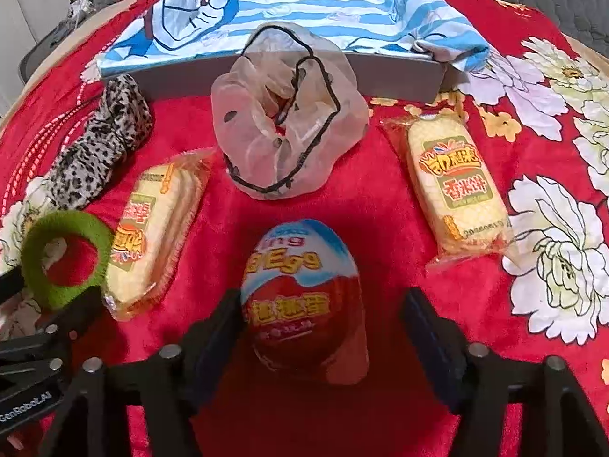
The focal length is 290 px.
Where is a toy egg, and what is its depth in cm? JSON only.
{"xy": [302, 298], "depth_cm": 9.3}
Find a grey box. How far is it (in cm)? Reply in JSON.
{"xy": [393, 76], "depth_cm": 18.3}
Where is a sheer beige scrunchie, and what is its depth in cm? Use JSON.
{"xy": [288, 110], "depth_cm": 15.1}
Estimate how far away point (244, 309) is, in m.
0.099
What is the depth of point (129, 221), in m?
0.125
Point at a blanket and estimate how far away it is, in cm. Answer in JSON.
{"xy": [421, 428], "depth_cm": 9.7}
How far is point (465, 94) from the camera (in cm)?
17.7
